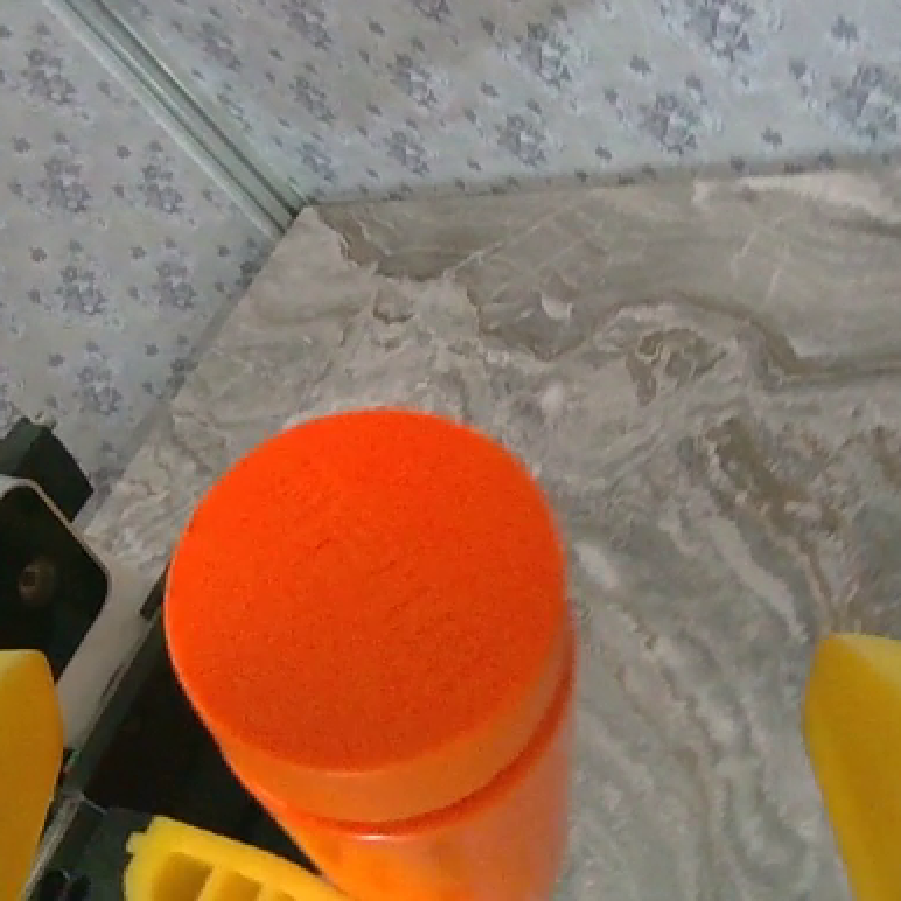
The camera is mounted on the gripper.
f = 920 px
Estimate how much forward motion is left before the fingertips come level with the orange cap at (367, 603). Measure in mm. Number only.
15
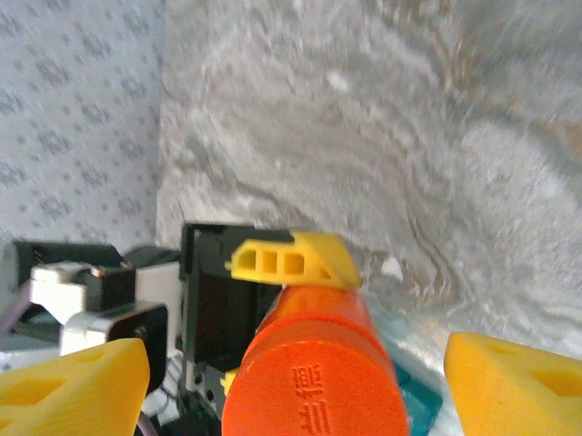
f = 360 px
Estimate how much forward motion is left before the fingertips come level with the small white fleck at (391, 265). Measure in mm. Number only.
185
